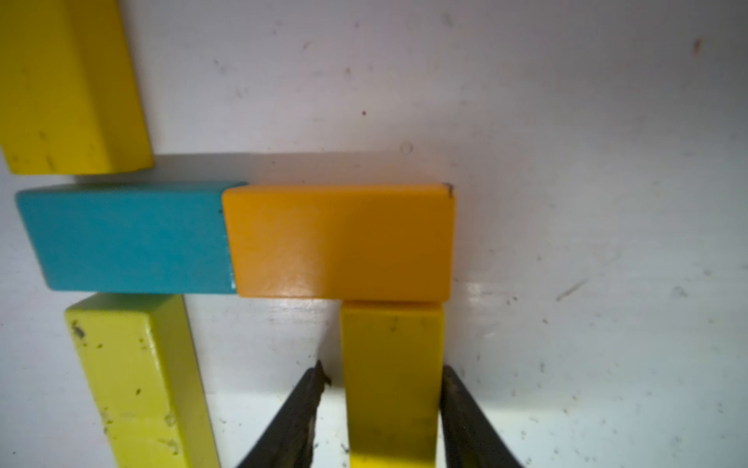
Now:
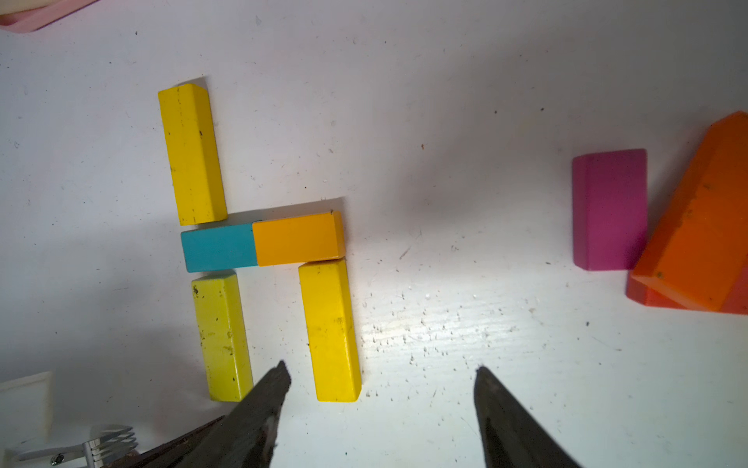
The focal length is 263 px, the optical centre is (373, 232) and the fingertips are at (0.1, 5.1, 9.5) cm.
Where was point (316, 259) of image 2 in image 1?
[389, 297]
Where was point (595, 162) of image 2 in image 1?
out of view
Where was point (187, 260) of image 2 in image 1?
[44, 263]
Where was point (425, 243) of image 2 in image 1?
[623, 277]
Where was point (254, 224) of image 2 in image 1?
[228, 194]
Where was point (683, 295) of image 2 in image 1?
out of view
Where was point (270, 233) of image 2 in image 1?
[272, 222]
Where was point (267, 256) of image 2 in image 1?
[263, 278]
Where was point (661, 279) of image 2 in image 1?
out of view
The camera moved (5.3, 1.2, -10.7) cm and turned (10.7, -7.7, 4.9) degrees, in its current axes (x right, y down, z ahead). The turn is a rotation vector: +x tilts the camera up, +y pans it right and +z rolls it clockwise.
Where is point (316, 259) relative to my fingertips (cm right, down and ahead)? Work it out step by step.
In image 1: (389, 297)
Lens distortion: small
With the camera's turn undone = (389, 297) rotated by (-10.7, 7.7, -4.9) degrees = (436, 351)
Shift in x = 436 - 316 = 120 px
Pixels from centre = 436 - 373 = 63 px
Depth = (focal length · move right - pixels from centre · move ahead) / shift = (263 · 5.3 - 63 · (-10.7)) / 120 = (1393.9 - (-674.1)) / 120 = 2068 / 120 = 17.2 cm
Right of the camera ≈ -3.7 cm
Down from the camera ≈ 1.6 cm
From the fingertips = (right, down, depth) - fingertips = (-3.7, 1.6, 17.2) - (0.1, 5.1, 9.5) = (-3.8, -3.5, 7.7) cm
Between the fingers? no
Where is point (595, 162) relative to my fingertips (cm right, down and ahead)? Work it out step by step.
In image 1: out of view, so can't triangulate
Estimated depth ≈ 14.0 cm
Right of the camera ≈ 11.9 cm
Down from the camera ≈ -3.5 cm
From the fingertips = (right, down, depth) - fingertips = (11.9, -3.5, 14.0) - (0.1, 5.1, 9.5) = (11.8, -8.6, 4.5) cm
Between the fingers? no
